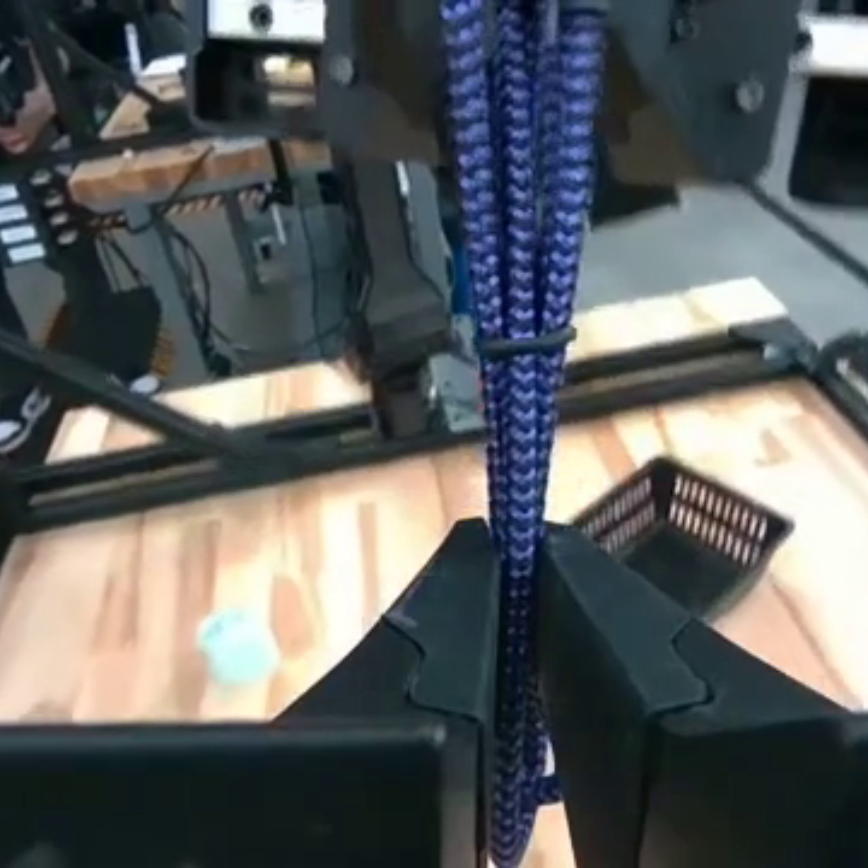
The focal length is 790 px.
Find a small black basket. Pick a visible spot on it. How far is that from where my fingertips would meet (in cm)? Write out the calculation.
Where the fingertips would meet: at (531, 563), depth ≈ 10.9 cm
Small black basket: at (690, 531), depth ≈ 57.8 cm
Forward = object depth - fingertip depth = 57.8 - 10.9 = 46.9 cm
Right of the fingertips ≈ 16.3 cm
Down from the fingertips ≈ 5.7 cm
Straight-line distance = √(forward² + right² + down²) = √(46.9² + 16.3² + 5.7²) = 50.0 cm
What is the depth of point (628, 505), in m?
0.565
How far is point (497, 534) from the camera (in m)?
0.098
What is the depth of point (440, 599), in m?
0.080
